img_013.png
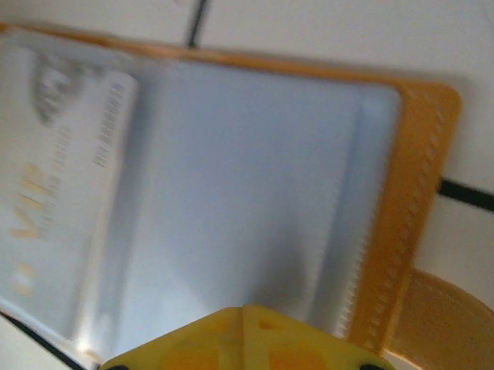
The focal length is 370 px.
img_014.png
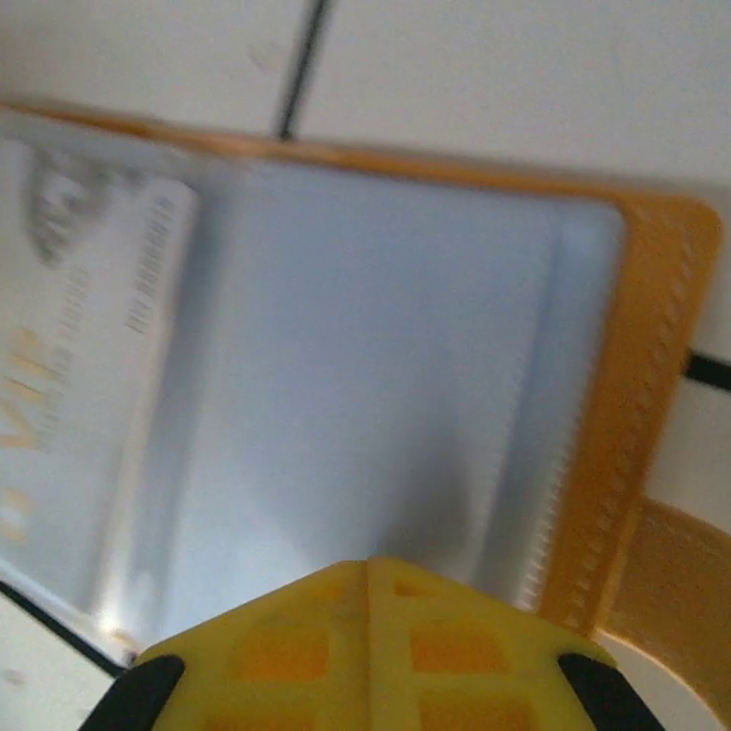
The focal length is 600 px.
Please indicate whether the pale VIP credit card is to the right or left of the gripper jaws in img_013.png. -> left
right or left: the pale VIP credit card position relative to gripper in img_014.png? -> left
